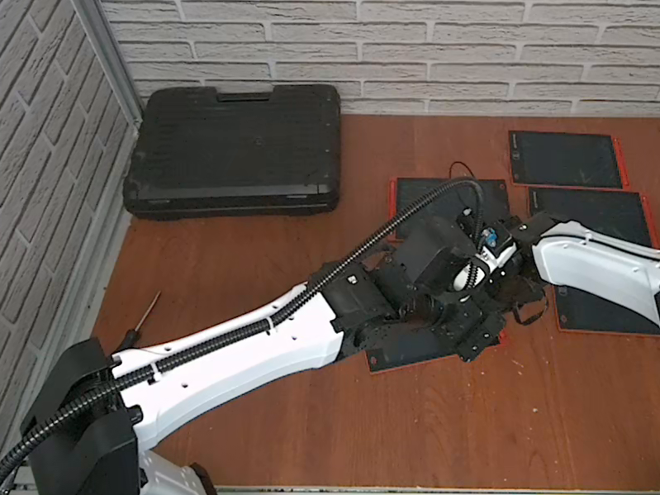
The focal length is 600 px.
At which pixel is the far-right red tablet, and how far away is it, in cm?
(567, 159), 116.1 cm
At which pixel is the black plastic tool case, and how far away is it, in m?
(197, 151), 1.069 m
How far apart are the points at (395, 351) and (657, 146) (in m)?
0.688
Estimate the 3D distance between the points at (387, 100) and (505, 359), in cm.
57.5
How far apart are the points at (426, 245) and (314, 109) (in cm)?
64.4
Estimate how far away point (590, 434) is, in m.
0.847
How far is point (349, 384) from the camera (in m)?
0.888
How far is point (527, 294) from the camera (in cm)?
85.9
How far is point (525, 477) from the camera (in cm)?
81.0
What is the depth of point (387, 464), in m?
0.818
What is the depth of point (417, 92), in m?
1.233
